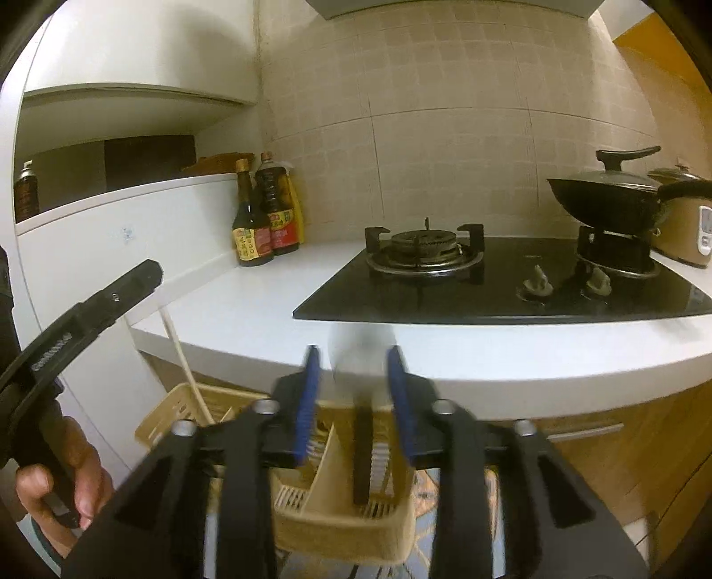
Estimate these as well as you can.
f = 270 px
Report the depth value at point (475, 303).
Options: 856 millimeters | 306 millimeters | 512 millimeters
306 millimeters
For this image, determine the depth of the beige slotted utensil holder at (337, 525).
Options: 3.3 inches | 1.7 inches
3.3 inches
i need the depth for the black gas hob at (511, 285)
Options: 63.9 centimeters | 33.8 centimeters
33.8 centimeters
